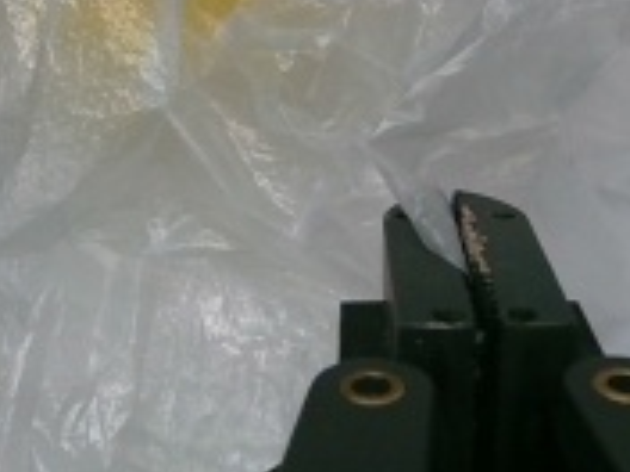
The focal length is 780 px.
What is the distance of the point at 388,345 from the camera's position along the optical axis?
85 millimetres

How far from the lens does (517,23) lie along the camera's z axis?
0.15 meters

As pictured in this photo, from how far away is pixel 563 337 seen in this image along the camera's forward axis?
76 millimetres

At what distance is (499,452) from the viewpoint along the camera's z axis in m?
0.08

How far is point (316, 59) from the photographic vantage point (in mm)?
162

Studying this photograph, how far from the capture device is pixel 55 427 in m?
0.21

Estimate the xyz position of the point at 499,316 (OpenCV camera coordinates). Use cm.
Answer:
(1.9, 0.8, 7.8)

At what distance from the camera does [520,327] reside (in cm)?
7.6

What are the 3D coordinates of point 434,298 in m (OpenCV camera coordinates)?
(0.013, 0.007, 0.084)

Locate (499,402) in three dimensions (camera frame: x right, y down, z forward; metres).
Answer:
(0.018, 0.016, 0.077)

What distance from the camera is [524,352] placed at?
7.6 centimetres

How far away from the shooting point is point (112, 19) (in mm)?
173

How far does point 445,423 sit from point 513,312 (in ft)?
0.04

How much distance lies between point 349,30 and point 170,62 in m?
0.04
